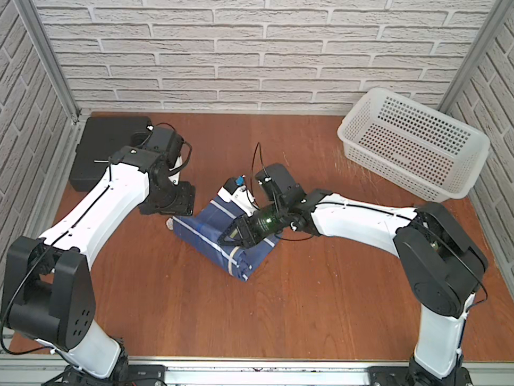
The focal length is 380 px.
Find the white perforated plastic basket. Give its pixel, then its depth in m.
(431, 155), 1.120 m
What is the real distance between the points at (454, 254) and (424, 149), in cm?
67.2
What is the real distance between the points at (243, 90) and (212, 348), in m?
0.73
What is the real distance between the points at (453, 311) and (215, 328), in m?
0.50
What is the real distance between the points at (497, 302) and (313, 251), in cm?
41.7
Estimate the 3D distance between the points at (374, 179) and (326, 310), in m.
0.40
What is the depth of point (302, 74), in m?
1.16
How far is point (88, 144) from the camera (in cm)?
107.5
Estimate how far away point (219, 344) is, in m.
0.81
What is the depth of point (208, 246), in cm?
86.0
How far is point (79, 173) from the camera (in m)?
1.01
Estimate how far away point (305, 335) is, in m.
0.82
